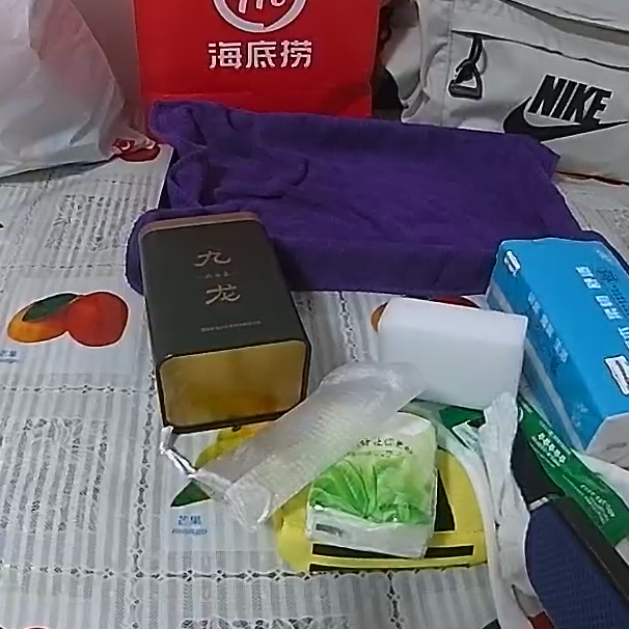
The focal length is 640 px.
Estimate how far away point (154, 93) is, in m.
0.581
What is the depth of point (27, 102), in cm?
48.7
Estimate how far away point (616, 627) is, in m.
0.075
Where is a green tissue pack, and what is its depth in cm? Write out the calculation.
Location: (373, 500)
Endpoints: (323, 472), (436, 490)
Size in pixels = sqrt((436 - 323)^2 + (490 - 472)^2) = 114 px
True size ≈ 5.0 cm
Depth = focal length * true size / size in pixels = 640 * 5.0 / 114 = 28.1 cm
